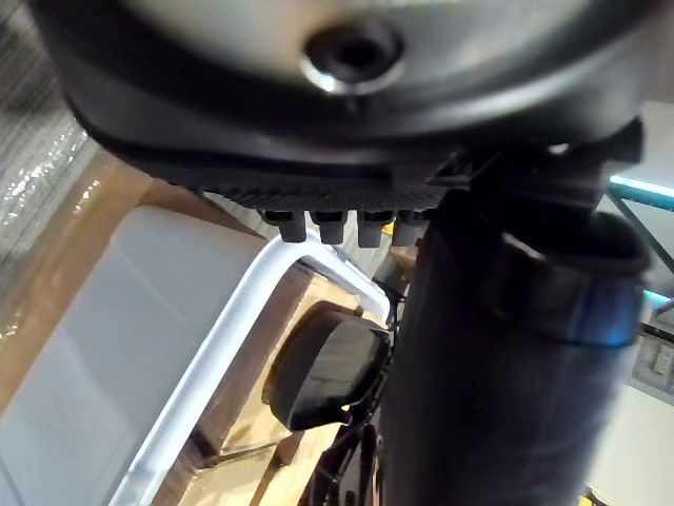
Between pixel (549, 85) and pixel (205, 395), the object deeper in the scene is pixel (205, 395).
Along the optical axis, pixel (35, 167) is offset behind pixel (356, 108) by 17.6 inches.
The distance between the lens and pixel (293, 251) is 11.7 inches.
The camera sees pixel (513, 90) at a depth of 1.6 inches.
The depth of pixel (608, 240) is 1.8 inches.
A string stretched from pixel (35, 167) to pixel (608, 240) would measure 28.3 inches.
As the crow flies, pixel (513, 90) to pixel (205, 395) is 12.8 inches.
